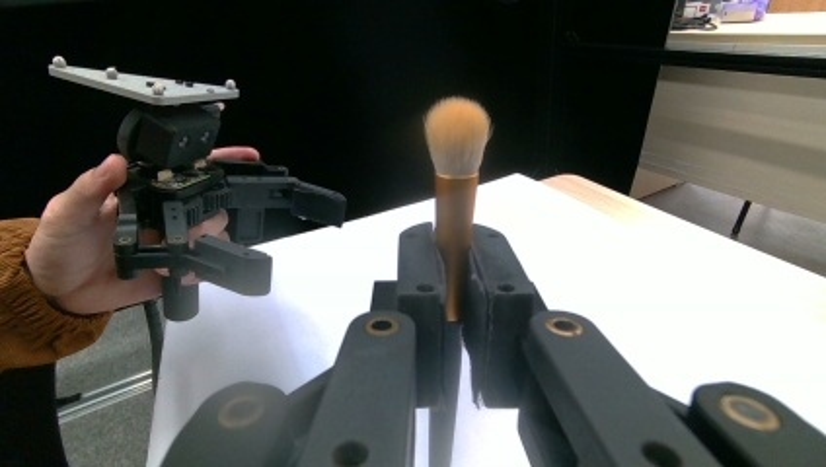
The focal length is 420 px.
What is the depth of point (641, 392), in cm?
5.3
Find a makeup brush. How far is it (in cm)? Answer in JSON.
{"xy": [456, 121], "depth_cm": 8.1}
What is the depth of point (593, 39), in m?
1.28
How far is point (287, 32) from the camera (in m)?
1.02
